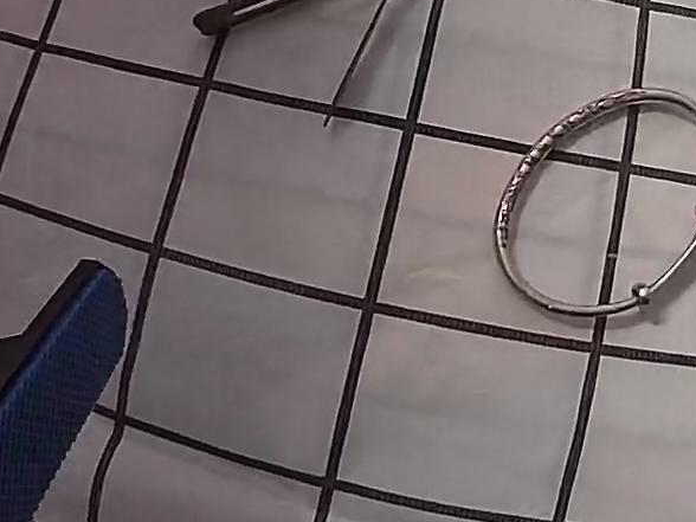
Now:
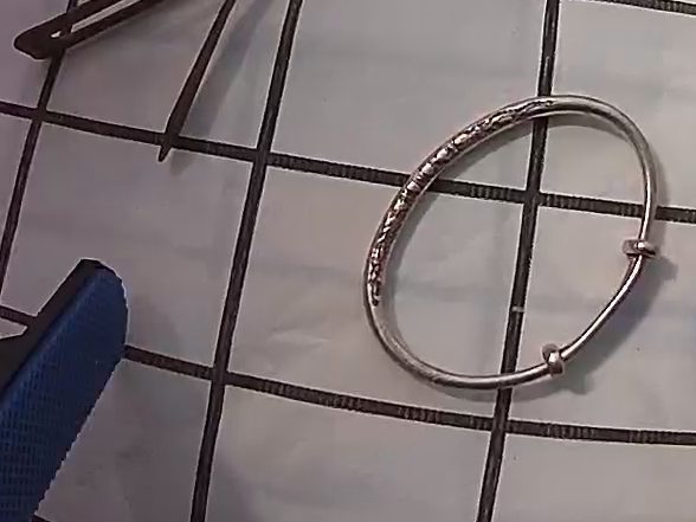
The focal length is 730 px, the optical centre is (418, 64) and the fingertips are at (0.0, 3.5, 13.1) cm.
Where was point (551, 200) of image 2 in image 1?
[641, 171]
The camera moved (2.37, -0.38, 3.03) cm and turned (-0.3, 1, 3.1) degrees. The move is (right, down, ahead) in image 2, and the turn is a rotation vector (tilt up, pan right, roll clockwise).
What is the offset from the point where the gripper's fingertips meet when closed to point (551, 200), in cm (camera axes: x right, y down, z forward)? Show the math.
In image 1: (641, 171)
Lens distortion: too large to triangulate
Estimated depth ≈ 12.1 cm
Right of the camera = (x − centre x) × depth ÷ focal length = (551 − 418) × 12.1 ÷ 730 = 2.2 cm
Down from the camera = (y − centre y) × depth ÷ focal length = (200 − 64) × 12.1 ÷ 730 = 2.3 cm
From the fingertips = (right, down, depth) − fingertips = (2.2, 2.3, 12.1) − (0.0, 3.5, 13.1) = (2.2, -1.2, -1.0) cm
Between the fingers? maybe
